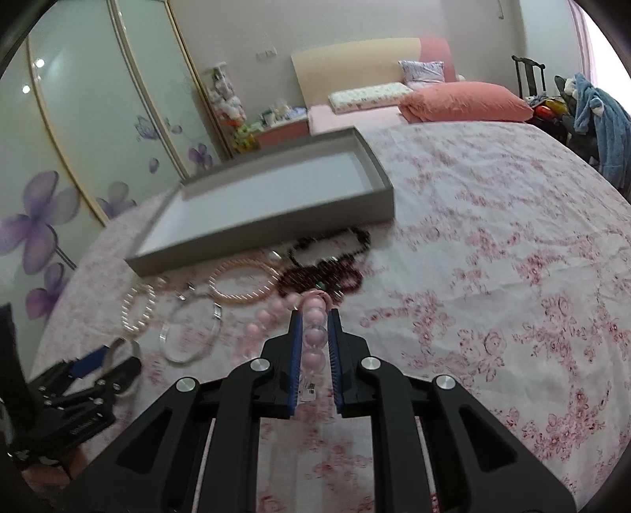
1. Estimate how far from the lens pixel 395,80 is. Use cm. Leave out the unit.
167.3
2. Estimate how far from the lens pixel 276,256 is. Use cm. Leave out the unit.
20.9
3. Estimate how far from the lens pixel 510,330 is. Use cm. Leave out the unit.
11.5
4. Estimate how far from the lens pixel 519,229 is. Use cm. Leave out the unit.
16.5
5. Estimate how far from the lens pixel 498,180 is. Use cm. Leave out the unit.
21.8
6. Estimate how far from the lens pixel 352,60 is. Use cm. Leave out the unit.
158.6
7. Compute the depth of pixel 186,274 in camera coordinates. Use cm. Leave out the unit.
24.2
